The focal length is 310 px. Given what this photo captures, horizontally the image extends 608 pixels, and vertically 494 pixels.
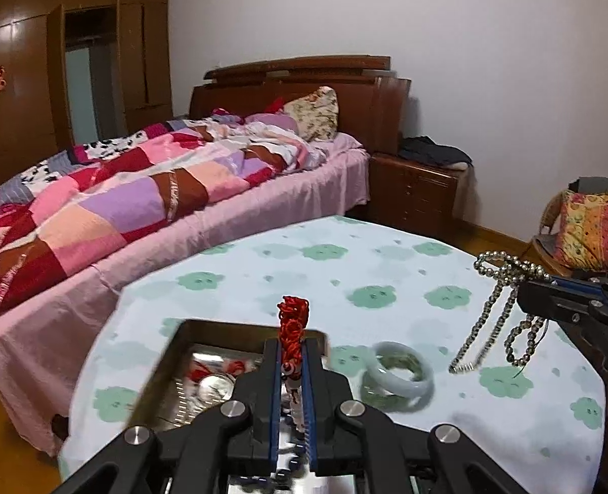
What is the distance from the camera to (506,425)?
21.3 centimetres

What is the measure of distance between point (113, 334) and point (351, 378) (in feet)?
0.92

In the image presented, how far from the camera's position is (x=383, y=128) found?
1.71 metres

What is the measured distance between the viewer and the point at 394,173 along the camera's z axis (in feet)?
5.41

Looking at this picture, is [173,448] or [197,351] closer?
[173,448]

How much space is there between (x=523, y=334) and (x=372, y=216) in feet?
5.09

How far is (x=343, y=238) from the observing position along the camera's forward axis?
0.52 meters

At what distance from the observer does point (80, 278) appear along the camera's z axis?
0.66 meters

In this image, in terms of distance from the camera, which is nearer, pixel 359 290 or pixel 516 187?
pixel 359 290

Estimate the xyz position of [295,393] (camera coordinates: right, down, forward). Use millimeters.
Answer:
(-3, 58, 115)

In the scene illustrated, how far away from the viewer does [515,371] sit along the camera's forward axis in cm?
26.7

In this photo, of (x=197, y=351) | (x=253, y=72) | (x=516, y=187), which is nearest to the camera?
(x=197, y=351)

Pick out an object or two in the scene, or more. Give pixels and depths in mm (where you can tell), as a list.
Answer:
- red knotted cord [293,317]
- table [385,283]: 418 mm

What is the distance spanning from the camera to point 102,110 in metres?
2.86

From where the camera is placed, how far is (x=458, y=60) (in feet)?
4.78

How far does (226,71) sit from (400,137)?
5.440 feet

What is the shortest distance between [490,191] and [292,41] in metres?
1.78

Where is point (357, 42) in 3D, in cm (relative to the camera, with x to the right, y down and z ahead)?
(37.7, -138.9, 176.6)
